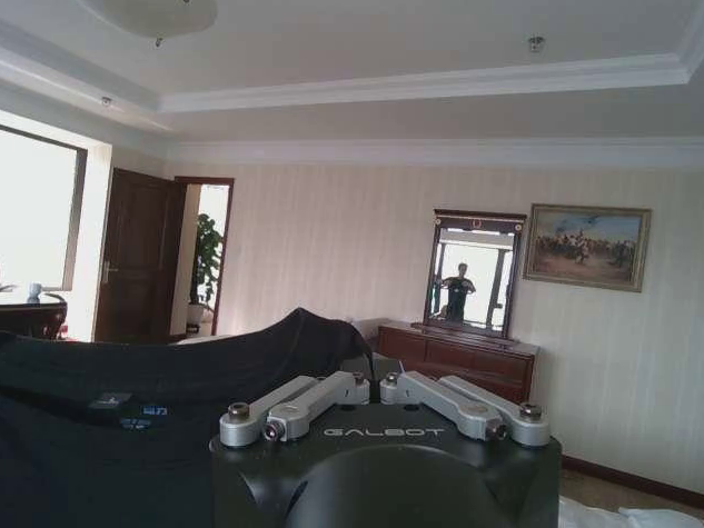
[request] Looking at this photo, what's the depth of the point at 493,201, in centimetres? Don't use digits.
[reply] Three hundred fifty-eight centimetres.
[request] how far between the point at 449,264 and the point at 660,247
I need it in centimetres. Don't use digits.
[reply] One hundred forty-eight centimetres.
[request] What's the camera's distance to the point at 660,247, in centimetres? Don't use digits.
[reply] Three hundred seven centimetres.
[request] distance the point at 588,310 and the point at 509,129
I need it in centimetres. Don't use digits.
[reply] One hundred forty-eight centimetres.
